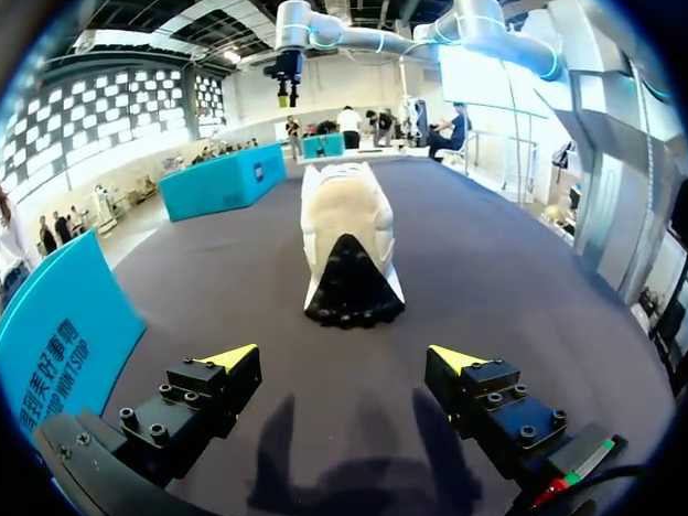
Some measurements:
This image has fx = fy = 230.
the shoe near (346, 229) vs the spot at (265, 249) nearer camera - The shoe near (346, 229).
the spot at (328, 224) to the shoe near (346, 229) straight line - 1.4 cm.
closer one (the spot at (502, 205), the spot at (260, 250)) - The spot at (260, 250).
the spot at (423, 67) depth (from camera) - 402.7 cm.
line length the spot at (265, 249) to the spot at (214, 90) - 751.8 cm.
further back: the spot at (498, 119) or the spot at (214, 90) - The spot at (214, 90).
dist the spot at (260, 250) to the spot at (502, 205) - 49.6 cm.
